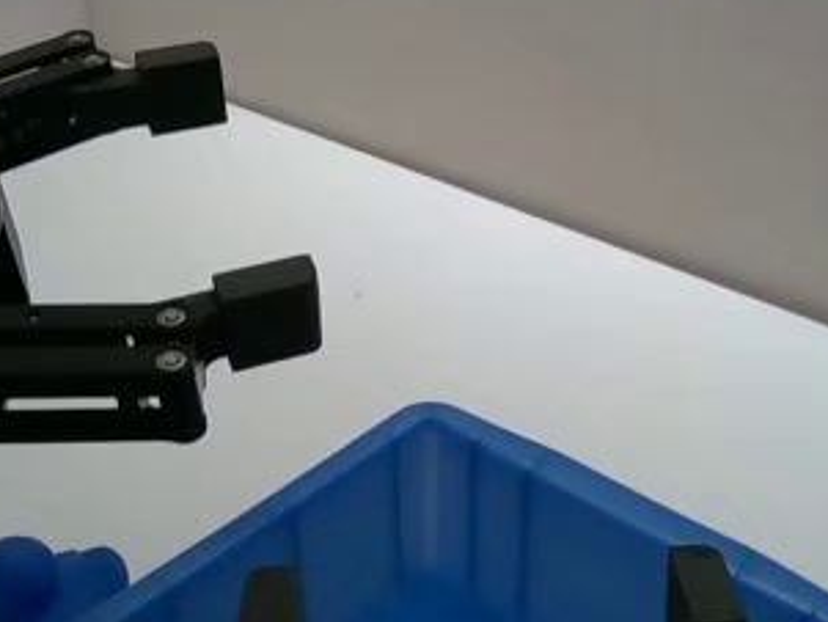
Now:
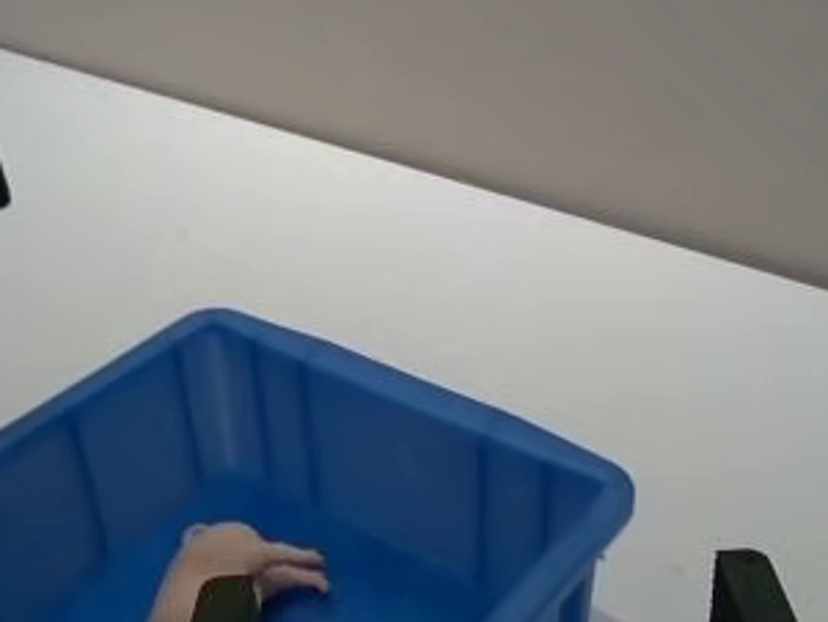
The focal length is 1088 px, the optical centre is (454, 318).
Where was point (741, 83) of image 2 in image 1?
out of view
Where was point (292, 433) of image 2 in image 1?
[505, 543]
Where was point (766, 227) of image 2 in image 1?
out of view
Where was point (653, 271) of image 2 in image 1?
out of view
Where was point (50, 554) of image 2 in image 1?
out of view
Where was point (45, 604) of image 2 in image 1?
out of view
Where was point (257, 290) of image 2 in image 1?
[440, 367]
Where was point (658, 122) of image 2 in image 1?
out of view
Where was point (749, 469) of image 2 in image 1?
out of view
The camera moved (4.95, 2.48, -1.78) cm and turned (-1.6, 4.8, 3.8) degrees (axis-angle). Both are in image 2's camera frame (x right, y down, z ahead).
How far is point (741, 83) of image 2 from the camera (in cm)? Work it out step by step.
In image 1: out of view, so can't triangulate
Estimated depth ≈ 53.3 cm
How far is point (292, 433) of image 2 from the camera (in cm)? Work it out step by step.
In image 1: (505, 543)
Lens distortion: small
With the camera's turn undone = (505, 543) rotated by (1.6, -4.8, -3.8) degrees = (428, 510)
Shift in x = 428 − 292 = 136 px
Pixels from centre = 428 − 454 = -26 px
Depth = (focal length × move right − pixels from centre × move ahead) ÷ shift = (1088 × 4.95 − (-26) × (-1.78)) ÷ 136 = (5385.6 − 46.28) ÷ 136 = 5339.32 ÷ 136 = 39.3 cm
